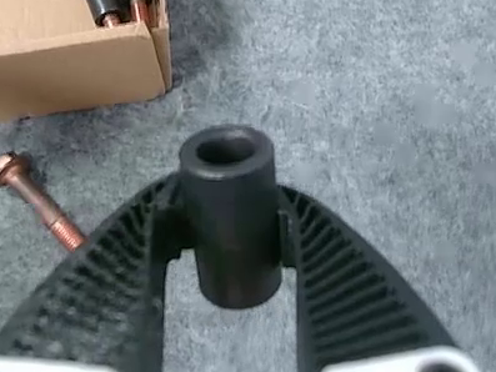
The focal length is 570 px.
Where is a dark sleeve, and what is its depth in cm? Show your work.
Pixel: (229, 249)
Endpoints: (222, 125), (243, 309)
Size in the image = sqrt((243 - 222)**2 + (309 - 125)**2) = 185 px
Real size ~ 4.3 cm
Distance from the camera = focal length * real size / size in the image = 570 * 4.3 / 185 = 13.2 cm
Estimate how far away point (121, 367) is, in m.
0.082
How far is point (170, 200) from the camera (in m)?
0.122
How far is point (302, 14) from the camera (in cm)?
33.1
